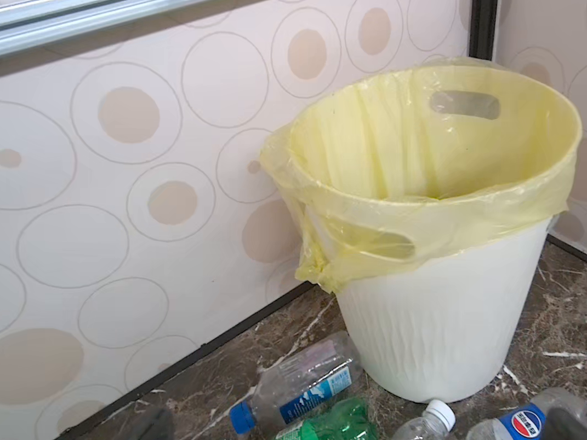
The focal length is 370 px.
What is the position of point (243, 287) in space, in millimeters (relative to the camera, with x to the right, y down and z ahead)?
(-74, 102, 613)

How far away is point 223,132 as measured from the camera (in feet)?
1.61

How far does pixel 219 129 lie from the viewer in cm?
48.7

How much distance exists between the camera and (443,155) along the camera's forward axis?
46.7 cm

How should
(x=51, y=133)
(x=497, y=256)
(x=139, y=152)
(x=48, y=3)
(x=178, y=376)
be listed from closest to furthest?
1. (x=497, y=256)
2. (x=48, y=3)
3. (x=51, y=133)
4. (x=139, y=152)
5. (x=178, y=376)

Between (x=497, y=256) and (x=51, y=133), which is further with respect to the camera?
(x=51, y=133)

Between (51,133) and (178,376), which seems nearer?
(51,133)

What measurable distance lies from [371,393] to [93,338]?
36.9 centimetres

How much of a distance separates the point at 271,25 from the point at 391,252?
31.8 cm

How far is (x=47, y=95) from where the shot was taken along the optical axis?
1.308 feet

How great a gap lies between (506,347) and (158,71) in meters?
0.49

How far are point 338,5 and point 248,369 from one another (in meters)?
0.48

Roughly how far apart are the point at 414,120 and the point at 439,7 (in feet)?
0.71

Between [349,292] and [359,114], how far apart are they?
0.21 meters

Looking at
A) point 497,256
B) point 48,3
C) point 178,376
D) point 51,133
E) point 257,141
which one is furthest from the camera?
point 178,376

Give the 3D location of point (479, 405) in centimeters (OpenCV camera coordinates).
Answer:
(22.2, 20.7, 40.8)

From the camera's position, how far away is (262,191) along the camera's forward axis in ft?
1.82

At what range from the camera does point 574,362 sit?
1.336 ft

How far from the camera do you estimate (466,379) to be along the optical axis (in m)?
0.38

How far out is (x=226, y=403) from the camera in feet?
1.66

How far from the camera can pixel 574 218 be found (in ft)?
1.88

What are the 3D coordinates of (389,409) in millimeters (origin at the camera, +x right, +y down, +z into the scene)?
(120, 216, 438)
